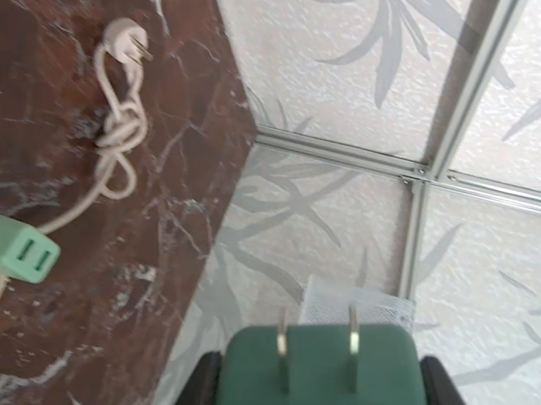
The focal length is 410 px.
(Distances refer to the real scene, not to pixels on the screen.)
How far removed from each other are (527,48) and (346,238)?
0.459m

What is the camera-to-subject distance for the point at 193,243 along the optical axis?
0.719 meters

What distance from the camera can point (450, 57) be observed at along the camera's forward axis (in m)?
0.562

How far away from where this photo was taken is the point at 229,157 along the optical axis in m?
0.767

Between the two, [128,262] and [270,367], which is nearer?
[270,367]

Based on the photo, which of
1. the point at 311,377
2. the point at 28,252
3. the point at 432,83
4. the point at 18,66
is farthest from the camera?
the point at 432,83

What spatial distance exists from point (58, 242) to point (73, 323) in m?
0.098

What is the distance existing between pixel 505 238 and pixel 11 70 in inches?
31.40

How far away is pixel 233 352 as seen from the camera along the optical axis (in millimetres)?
90

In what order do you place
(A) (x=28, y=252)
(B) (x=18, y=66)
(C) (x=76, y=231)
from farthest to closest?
(C) (x=76, y=231)
(B) (x=18, y=66)
(A) (x=28, y=252)

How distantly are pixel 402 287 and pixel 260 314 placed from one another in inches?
10.32

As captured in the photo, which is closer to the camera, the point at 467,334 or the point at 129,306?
the point at 129,306

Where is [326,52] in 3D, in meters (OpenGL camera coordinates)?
(0.093, 0.229, -0.646)

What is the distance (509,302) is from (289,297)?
0.404 metres

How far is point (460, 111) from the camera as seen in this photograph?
60.7cm

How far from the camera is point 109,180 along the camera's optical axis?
1.549 feet

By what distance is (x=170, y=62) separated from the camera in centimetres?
51.0

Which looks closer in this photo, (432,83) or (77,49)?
(77,49)

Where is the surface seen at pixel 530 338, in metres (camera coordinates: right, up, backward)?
(0.459, -0.223, -0.703)

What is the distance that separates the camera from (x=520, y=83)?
0.548 metres

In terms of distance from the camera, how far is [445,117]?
67.8 cm

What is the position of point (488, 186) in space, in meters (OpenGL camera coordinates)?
(0.442, 0.029, -0.783)

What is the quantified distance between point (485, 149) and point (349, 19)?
1.155ft
